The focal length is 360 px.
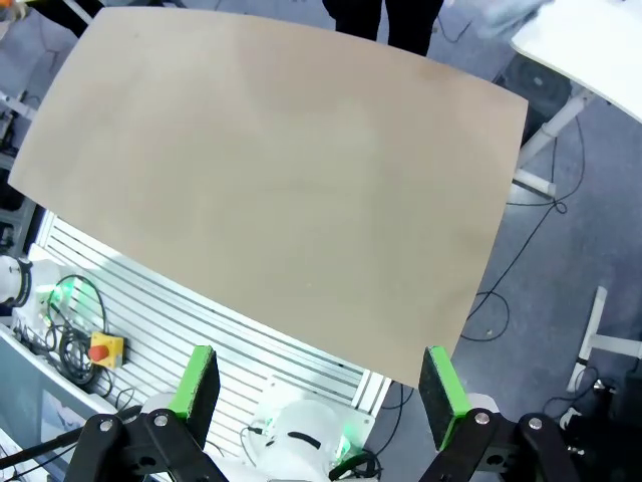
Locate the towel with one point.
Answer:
(512, 15)

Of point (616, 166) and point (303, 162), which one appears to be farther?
point (616, 166)

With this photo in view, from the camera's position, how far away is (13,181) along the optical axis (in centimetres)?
74.1

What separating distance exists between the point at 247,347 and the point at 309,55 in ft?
2.067

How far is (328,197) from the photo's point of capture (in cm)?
63.5

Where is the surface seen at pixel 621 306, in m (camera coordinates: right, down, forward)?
(1.446, 0.281, 1.324)

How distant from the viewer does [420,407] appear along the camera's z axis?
141.3 cm

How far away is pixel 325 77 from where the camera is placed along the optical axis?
0.667 metres

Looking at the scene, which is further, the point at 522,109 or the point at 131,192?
the point at 131,192

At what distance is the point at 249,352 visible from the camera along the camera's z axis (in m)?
0.752

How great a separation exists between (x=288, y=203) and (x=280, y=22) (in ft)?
1.404

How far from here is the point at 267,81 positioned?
67.9cm

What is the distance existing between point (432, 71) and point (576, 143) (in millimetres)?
1315

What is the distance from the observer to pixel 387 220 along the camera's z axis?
24.39 inches

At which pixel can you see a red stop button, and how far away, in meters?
(103, 348), 0.708 meters

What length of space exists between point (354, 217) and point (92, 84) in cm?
76.0

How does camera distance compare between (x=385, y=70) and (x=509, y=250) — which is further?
(x=509, y=250)

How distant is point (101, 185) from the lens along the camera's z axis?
69.5 centimetres

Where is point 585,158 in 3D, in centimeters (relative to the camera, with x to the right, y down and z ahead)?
(129.3, -44.7, 142.9)
